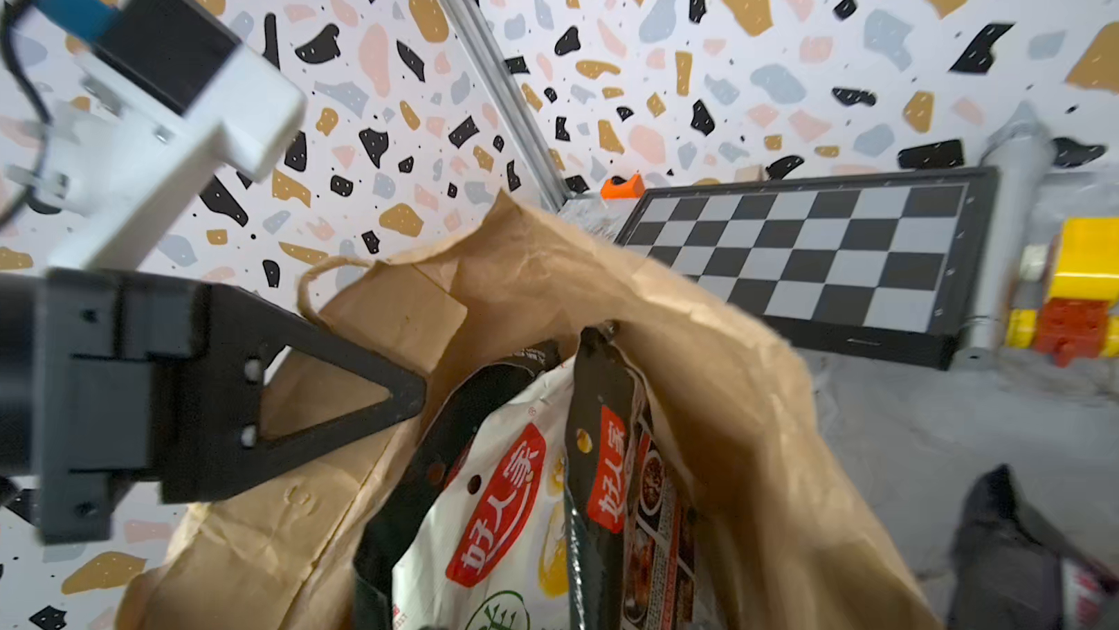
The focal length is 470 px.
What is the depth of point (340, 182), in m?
0.58
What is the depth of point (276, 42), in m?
0.51
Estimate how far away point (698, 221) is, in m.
0.54
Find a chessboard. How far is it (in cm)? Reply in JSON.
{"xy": [847, 259], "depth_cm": 41.7}
